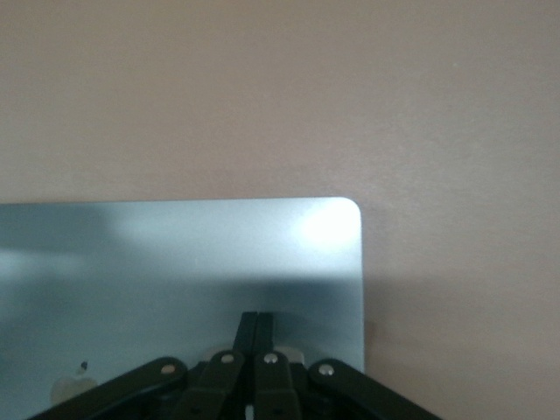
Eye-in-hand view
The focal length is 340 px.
What is the distance between the camera and the surface at (x=486, y=290)? -> 16.3cm
What distance is the surface at (x=65, y=378) from the camera at? -> 18.6cm
At what distance from the camera does the surface at (x=500, y=177) appear? -> 16.7cm
Distance from the surface at (x=3, y=311) to the surface at (x=65, y=378)? -> 5.6cm
Less than 10cm from the camera: is that where the surface at (x=45, y=57) is? -> no
Which is closer to the camera if you compare the surface at (x=3, y=311) and the surface at (x=388, y=333)? -> the surface at (x=388, y=333)
What's the depth of the surface at (x=392, y=55) in this frame? -> 18.2cm
